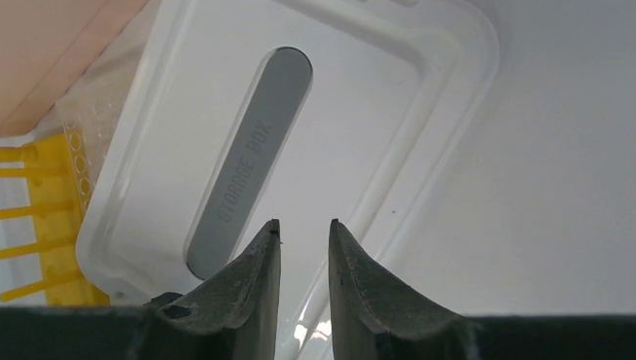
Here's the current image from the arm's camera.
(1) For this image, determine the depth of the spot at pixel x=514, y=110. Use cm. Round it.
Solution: The spot at pixel x=514, y=110 sits about 23 centimetres away.
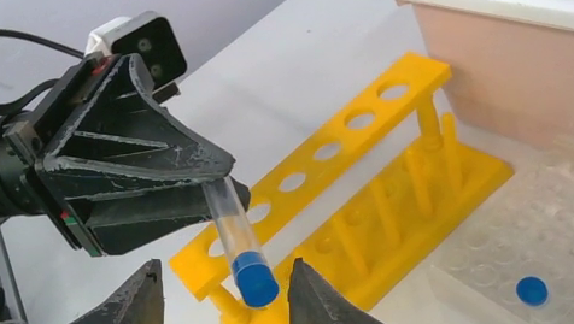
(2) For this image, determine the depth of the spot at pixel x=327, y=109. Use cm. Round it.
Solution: The spot at pixel x=327, y=109 sits about 53 centimetres away.
